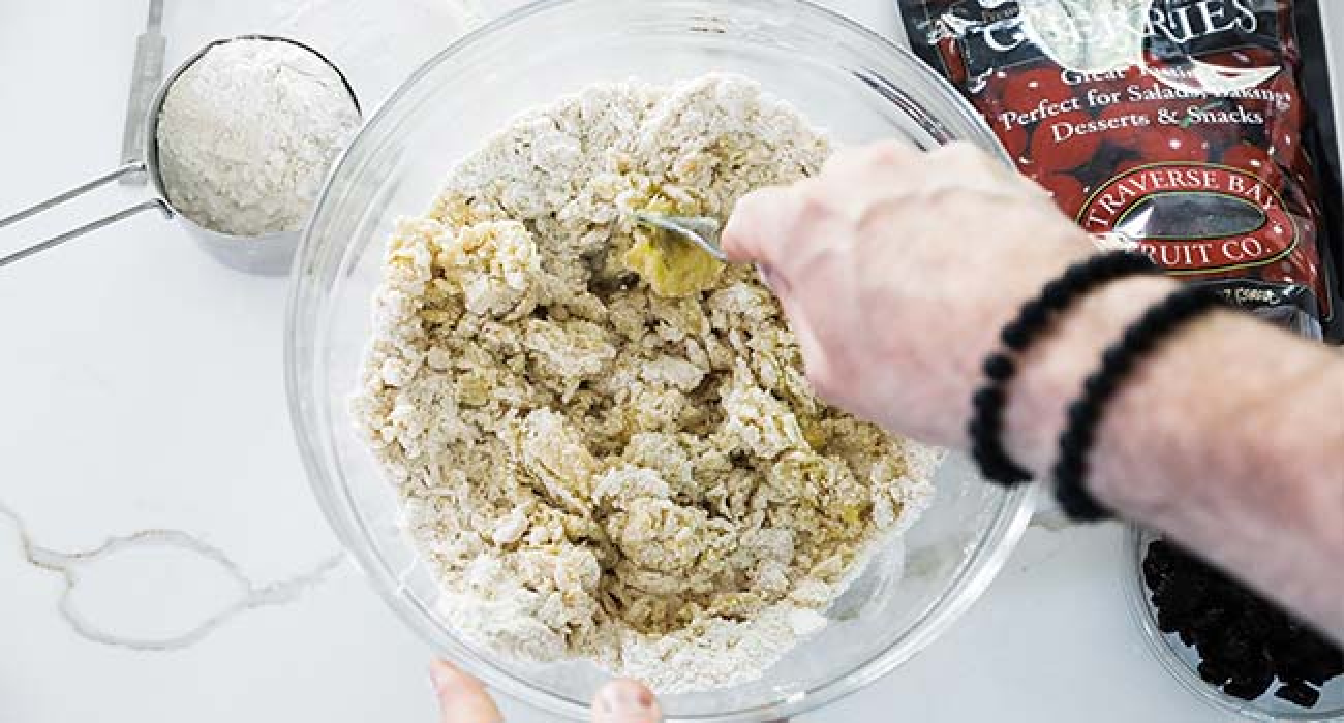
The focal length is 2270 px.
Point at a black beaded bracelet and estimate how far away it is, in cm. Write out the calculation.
Position in the image: (1109, 387)
Opposite edges: (1055, 494), (1181, 288)
Size in the image = √((1181 − 1055)² + (494 − 288)²) = 241 px
Physical size ≈ 6.8 cm
Distance from the camera = focal length × physical size / size in the image = 2270 × 6.8 / 241 = 64.0 cm
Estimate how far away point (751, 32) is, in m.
0.916
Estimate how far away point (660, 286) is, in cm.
86.1
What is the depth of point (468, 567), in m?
0.854
